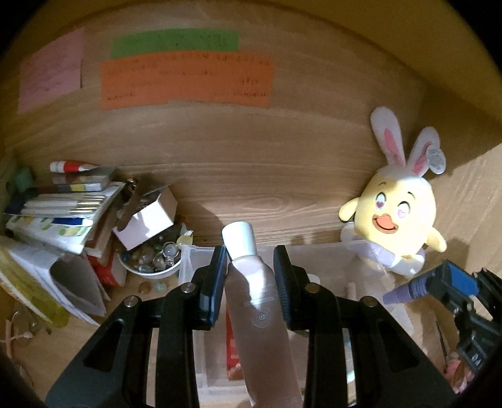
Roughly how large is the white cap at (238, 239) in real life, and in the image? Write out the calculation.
Actual size ≈ 2.3 cm
Endpoints: (235, 221), (242, 256)
Apparent size = √((242 - 235)² + (256 - 221)²) = 36 px
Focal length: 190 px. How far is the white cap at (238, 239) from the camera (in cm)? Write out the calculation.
Distance from the camera = focal length · actual size / apparent size = 190 · 2.3 / 36 = 12.1 cm
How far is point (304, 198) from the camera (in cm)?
32.1
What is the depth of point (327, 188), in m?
0.320
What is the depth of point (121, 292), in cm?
20.7
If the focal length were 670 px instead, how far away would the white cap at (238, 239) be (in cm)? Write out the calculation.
Distance from the camera = focal length · actual size / apparent size = 670 · 2.3 / 36 = 42.8 cm
